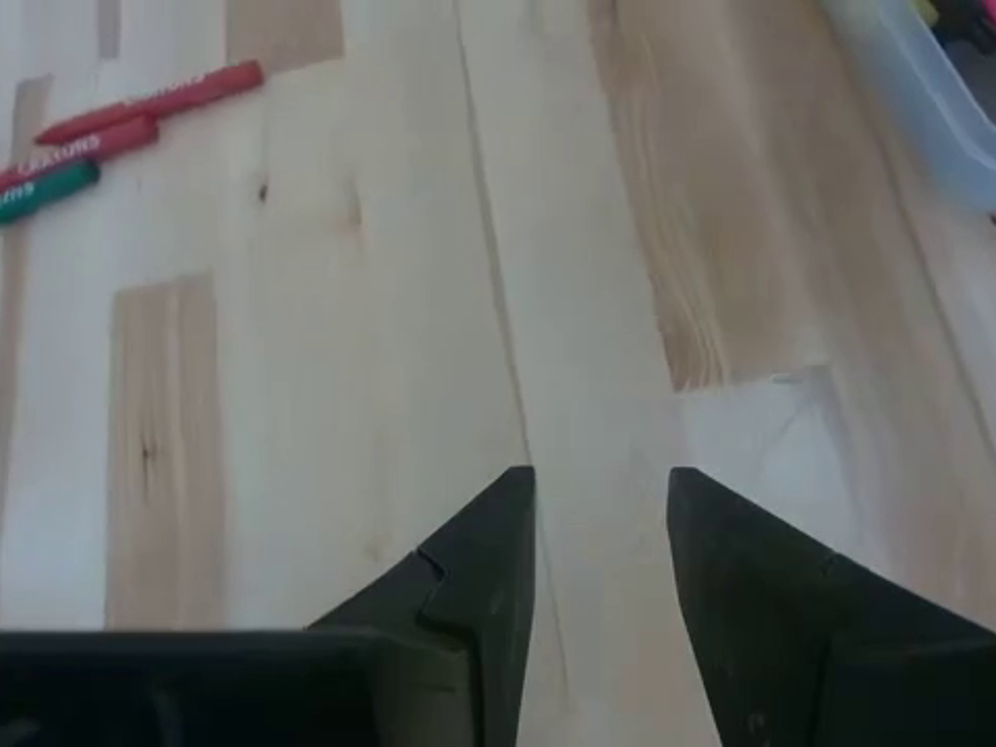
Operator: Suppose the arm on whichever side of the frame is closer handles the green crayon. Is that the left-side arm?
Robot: yes
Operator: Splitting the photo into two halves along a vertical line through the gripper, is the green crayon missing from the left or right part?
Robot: right
